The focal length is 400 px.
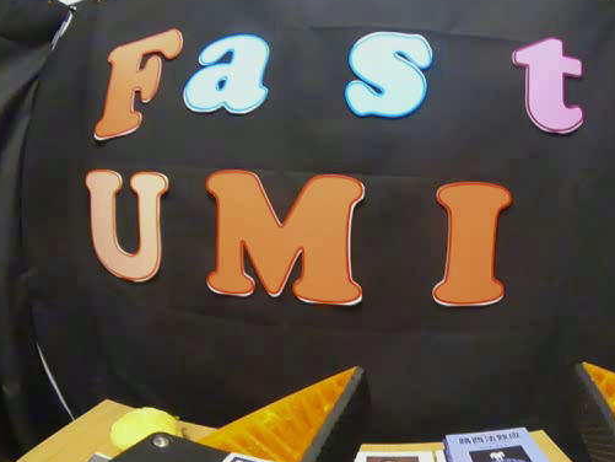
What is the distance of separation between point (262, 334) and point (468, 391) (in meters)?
0.49

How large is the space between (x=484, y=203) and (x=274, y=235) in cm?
46.3

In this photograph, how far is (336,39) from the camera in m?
0.87

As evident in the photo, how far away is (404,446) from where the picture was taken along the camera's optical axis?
736 millimetres

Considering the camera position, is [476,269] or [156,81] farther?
[156,81]

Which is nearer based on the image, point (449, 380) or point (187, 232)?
point (449, 380)

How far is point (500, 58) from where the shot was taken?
0.79 m

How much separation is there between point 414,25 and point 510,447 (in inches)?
41.69

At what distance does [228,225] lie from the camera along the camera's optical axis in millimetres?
908

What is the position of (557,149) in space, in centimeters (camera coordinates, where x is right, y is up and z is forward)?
(55.4, 21.5, 76.2)

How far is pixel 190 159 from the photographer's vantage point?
941mm

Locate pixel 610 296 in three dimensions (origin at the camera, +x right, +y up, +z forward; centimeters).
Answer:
(67.6, -19.4, 72.4)

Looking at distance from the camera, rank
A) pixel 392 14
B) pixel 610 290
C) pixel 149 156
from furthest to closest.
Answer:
pixel 149 156
pixel 392 14
pixel 610 290

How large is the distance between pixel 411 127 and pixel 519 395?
0.76m

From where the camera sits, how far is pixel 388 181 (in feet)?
2.75

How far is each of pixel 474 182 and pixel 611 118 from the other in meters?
0.42

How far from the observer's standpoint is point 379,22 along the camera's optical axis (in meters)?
0.85

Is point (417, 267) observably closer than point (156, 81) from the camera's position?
Yes

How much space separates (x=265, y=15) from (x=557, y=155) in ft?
2.78

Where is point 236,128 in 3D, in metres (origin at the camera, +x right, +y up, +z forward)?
(-0.181, 0.263, 0.917)

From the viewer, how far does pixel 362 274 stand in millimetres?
847

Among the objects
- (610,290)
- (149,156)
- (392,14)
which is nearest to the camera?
(610,290)

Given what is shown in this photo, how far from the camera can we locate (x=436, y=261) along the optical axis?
32.13 inches
